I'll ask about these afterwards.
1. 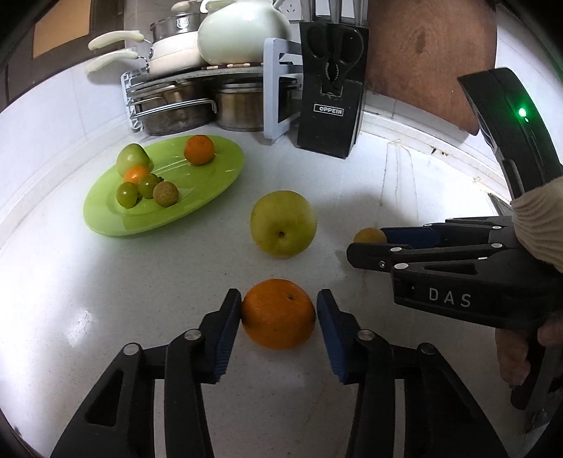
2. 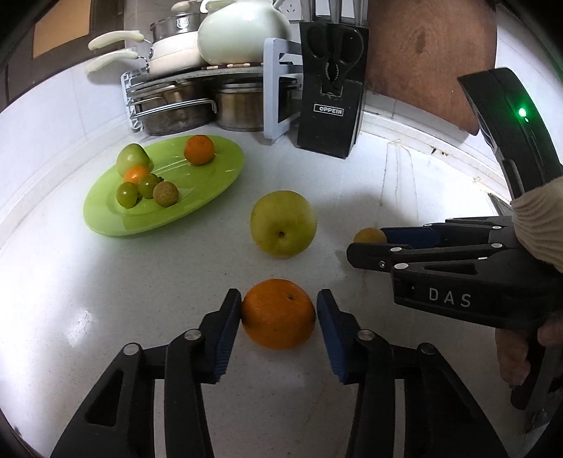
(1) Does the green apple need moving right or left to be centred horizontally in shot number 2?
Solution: Right
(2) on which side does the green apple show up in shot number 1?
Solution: Left
